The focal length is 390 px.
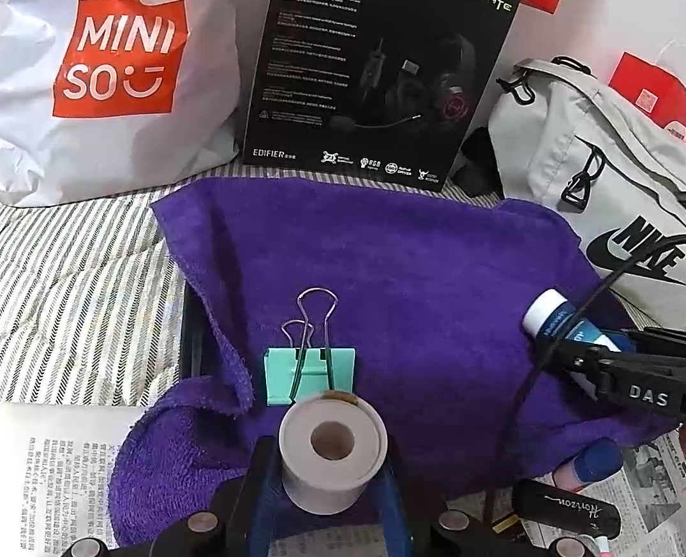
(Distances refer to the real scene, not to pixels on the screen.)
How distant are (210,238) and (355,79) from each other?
0.202m

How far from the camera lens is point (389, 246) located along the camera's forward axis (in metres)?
0.290

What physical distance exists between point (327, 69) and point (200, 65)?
116mm

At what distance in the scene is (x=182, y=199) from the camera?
225mm

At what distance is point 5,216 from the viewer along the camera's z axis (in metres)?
0.236

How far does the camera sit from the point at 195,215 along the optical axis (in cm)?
21.6

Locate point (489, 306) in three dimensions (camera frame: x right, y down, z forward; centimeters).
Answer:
(10.6, 1.8, 27.0)

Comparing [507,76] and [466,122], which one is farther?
[507,76]

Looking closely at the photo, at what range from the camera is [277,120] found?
12.93 inches

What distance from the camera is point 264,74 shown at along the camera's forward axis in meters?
0.296

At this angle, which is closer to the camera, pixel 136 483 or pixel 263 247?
pixel 136 483

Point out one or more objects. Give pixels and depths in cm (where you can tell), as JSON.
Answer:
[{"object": "black pen-like case", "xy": [564, 507], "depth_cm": 15.3}, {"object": "white tape roll", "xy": [332, 456]}, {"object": "Miniso bag", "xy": [101, 59], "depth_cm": 18.6}, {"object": "teal binder clip", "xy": [310, 369], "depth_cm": 17.3}, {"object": "purple towel", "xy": [396, 275], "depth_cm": 26.8}]

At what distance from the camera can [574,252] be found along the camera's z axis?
0.322 m

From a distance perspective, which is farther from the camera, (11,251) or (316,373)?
(11,251)

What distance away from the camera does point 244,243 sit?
24.7cm

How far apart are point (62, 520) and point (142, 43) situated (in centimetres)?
25.8

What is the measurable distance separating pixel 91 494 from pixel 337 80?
33.9 cm

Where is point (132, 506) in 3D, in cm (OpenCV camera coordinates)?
(-7.1, 7.3, 10.1)
